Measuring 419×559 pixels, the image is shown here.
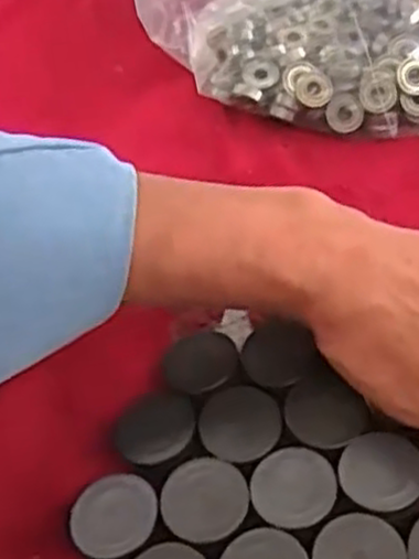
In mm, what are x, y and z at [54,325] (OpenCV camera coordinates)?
(-60, 17, 326)

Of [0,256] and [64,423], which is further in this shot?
[64,423]

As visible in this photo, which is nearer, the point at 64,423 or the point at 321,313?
the point at 321,313

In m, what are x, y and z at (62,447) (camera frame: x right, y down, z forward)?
(-0.060, 0.068, 0.348)

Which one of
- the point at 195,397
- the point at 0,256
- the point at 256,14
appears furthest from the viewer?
the point at 256,14

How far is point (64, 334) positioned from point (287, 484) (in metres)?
0.105

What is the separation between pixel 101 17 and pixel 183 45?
15.8 centimetres

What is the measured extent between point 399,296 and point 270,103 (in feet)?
0.629

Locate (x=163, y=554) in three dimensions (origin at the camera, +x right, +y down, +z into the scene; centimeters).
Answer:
(-1.6, 9.7, 30.2)

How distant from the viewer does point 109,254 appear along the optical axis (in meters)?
0.311

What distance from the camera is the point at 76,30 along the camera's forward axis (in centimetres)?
59.7

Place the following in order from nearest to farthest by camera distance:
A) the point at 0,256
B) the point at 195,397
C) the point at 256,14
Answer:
the point at 0,256, the point at 195,397, the point at 256,14

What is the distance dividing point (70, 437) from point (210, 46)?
0.791 ft

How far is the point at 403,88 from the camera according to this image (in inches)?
17.26

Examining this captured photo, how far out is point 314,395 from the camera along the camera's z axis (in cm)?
33.3

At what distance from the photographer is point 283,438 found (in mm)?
325

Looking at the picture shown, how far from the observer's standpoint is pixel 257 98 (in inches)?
18.18

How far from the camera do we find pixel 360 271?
1.012 ft

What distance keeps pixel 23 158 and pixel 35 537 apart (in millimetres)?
144

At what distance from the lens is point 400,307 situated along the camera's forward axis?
0.303 metres

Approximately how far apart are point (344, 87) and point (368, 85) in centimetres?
1.4

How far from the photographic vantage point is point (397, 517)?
297mm
